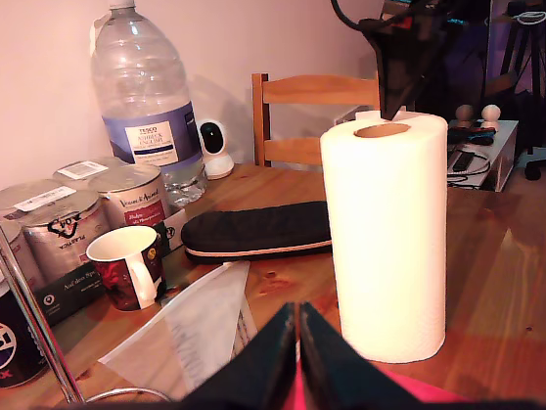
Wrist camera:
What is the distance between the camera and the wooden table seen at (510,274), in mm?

510 mm

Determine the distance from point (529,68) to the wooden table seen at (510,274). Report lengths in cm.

248.6 cm

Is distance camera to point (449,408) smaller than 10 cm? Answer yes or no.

yes

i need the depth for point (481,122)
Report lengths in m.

1.889 m

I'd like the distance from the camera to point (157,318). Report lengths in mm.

527 mm

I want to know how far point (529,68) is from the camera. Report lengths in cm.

252.2 cm

